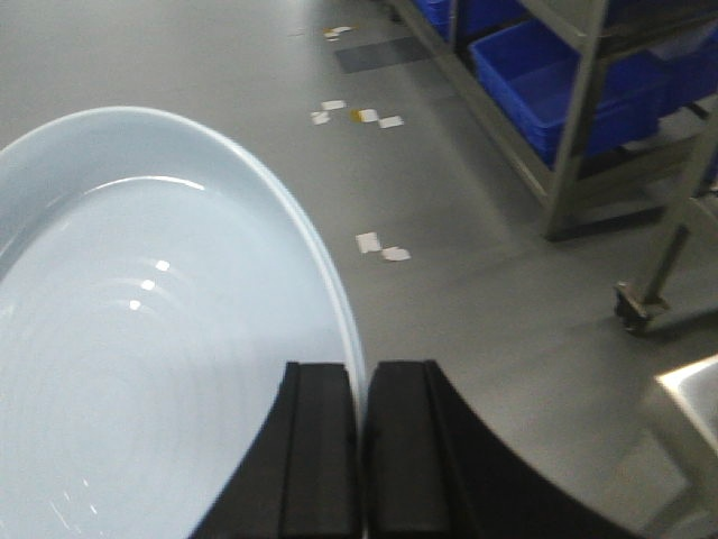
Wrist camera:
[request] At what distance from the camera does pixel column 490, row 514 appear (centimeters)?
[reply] 7
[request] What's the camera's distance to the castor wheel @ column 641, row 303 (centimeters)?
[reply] 119
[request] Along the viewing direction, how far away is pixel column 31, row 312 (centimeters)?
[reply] 18
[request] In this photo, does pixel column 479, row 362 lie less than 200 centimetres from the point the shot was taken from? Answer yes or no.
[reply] Yes
